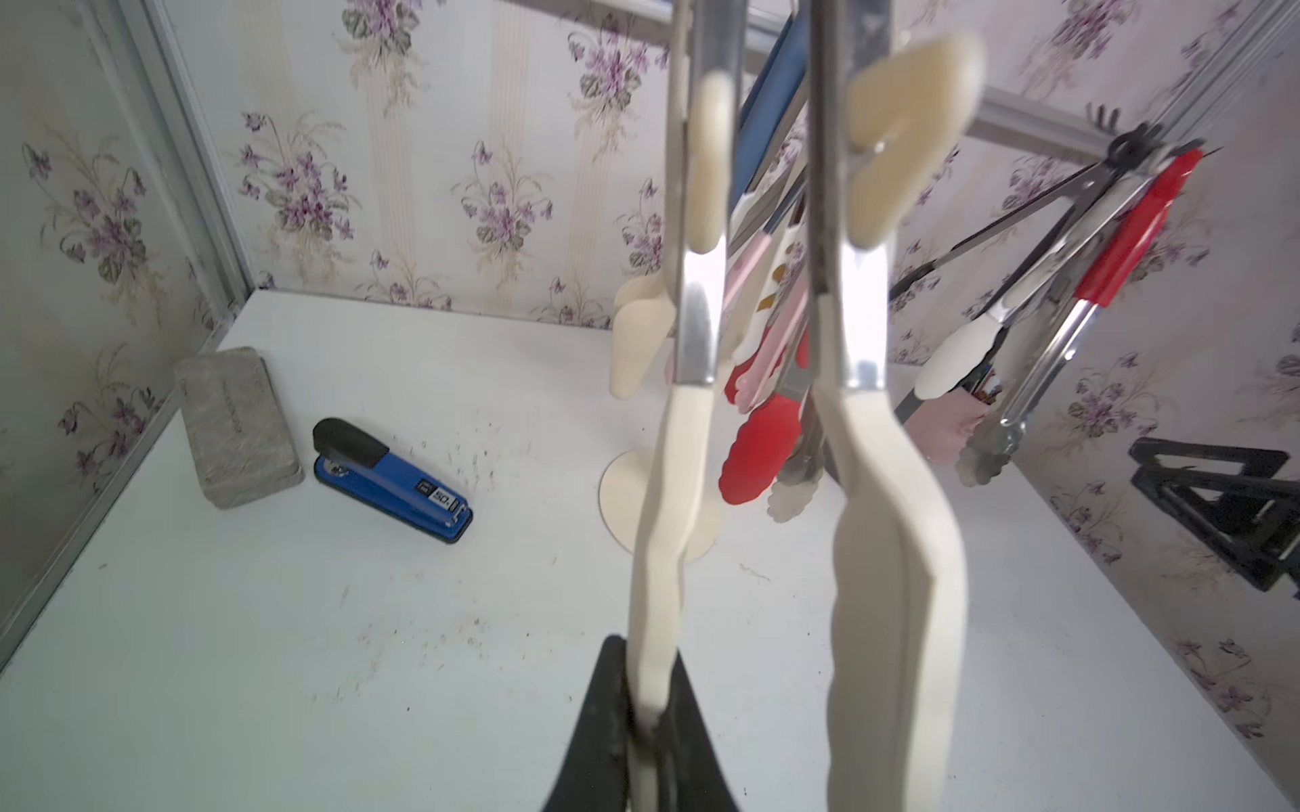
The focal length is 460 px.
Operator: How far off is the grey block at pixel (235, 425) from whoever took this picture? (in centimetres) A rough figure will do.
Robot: Around 41 cm
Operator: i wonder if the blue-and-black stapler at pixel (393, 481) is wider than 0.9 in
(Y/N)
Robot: Y
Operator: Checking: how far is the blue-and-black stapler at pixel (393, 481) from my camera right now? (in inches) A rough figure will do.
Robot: Around 16 in
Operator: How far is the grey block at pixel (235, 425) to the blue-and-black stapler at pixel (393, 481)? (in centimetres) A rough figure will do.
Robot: Around 15 cm
